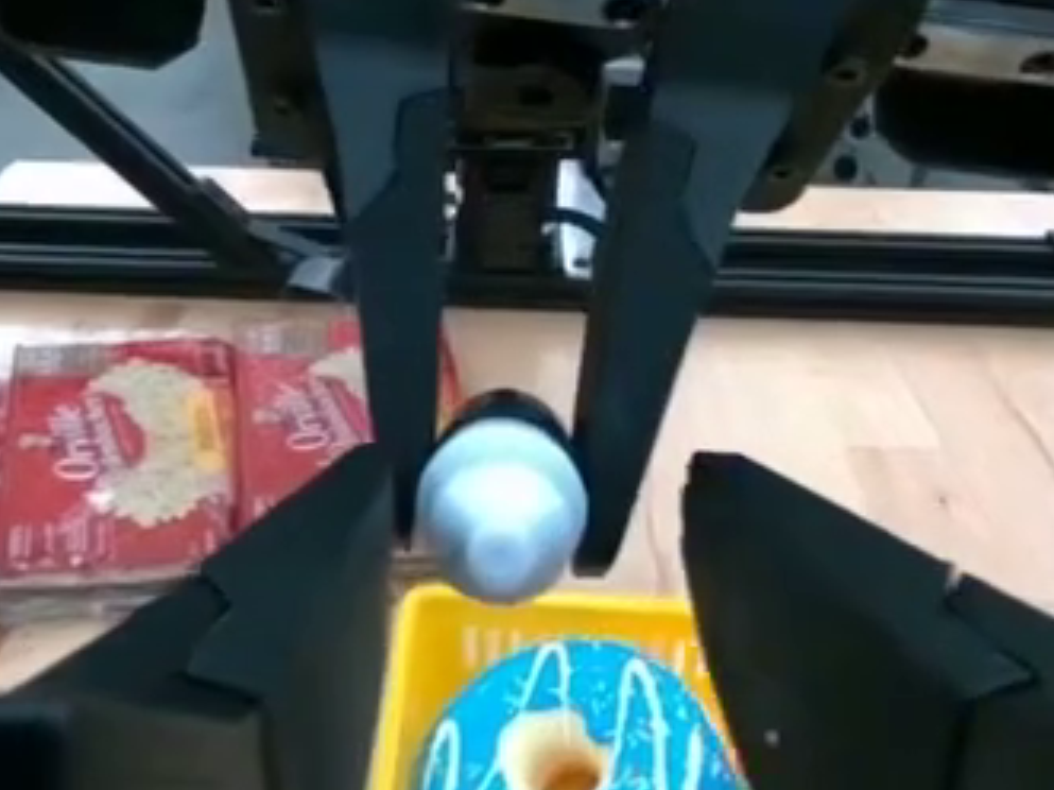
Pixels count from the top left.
Operator: The small bottle @ (504,488) width?
1) 1.7 centimetres
2) 7.3 centimetres
3) 3.5 centimetres
4) 15.4 centimetres
Robot: 1
Operator: If you stretched a string from the small bottle @ (504,488) straight to the blue-iced donut @ (574,775), how long would it be?
1) 39.0 centimetres
2) 18.5 centimetres
Robot: 2
Operator: If I'm looking through this camera, how far away is the small bottle @ (504,488)?
1) 20.0 centimetres
2) 10.0 centimetres
3) 2.5 centimetres
4) 5.0 centimetres
Robot: 2
Operator: Estimate the distance from the camera to the blue-iced donut @ (574,775).
1) 55.5 centimetres
2) 25.4 centimetres
Robot: 2
